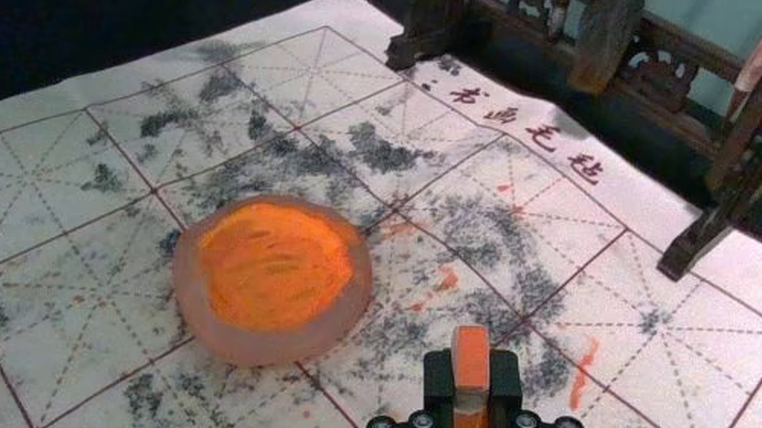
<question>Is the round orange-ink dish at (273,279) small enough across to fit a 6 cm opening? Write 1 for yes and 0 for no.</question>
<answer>0</answer>
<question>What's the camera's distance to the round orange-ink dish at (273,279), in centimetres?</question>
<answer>29.2 cm</answer>
